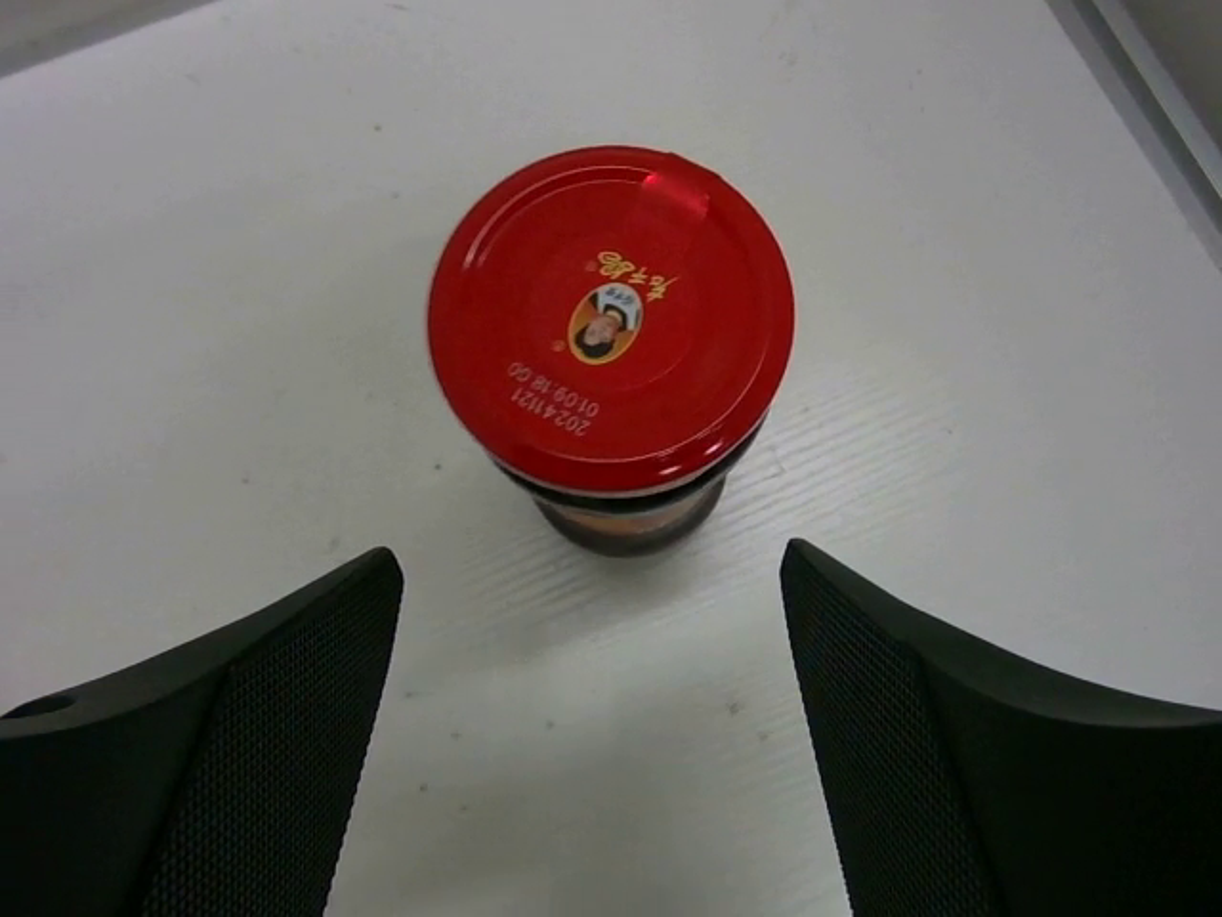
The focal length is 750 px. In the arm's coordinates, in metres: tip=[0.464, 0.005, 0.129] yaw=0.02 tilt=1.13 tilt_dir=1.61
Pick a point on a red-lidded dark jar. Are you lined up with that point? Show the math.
Red-lidded dark jar: at (611, 327)
Going straight down, the gripper lands at: (619, 605)
Gap right in the picture ≈ 0.007 m
Gap up in the picture ≈ 0.037 m
Picture right, in the arm's axes = (cos(yaw), sin(yaw)) = (cos(0.02), sin(0.02)) = (1.000, 0.020)
Picture up, in the arm's axes = (-sin(yaw), cos(yaw)) = (-0.020, 1.000)
Move = gap right × picture right + gap up × picture up = 0.007 × (1.000, 0.020) + 0.037 × (-0.020, 1.000) = (0.006, 0.037) m
Target = tip + move = (0.464, 0.005) + (0.006, 0.037) = (0.470, 0.042) m
Length of the move = √(0.006² + 0.037²) = 0.037 m
Lined up (within 0.02 m)? 0.037 ≥ 0.02, so no
